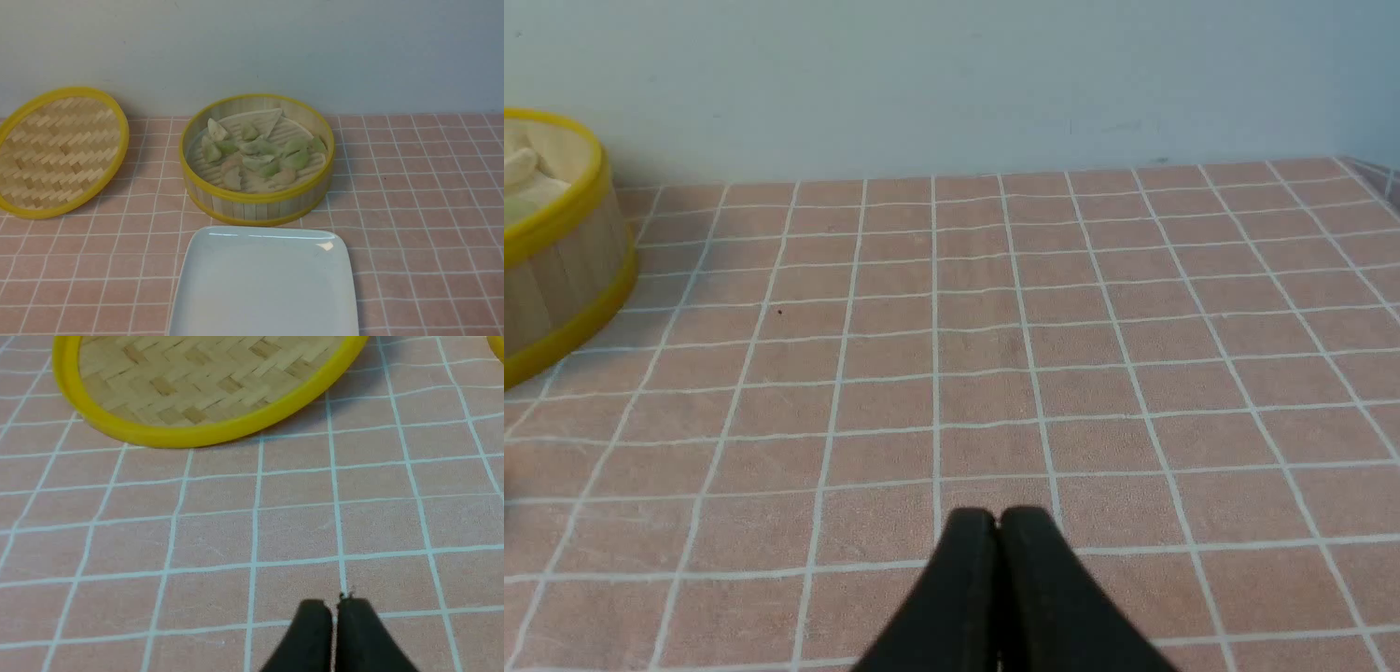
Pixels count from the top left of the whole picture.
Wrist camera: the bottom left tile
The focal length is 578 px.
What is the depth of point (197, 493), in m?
0.358
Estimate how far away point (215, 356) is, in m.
0.447
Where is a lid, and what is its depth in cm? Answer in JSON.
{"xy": [216, 348], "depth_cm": 45.1}
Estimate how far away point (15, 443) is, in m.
0.412
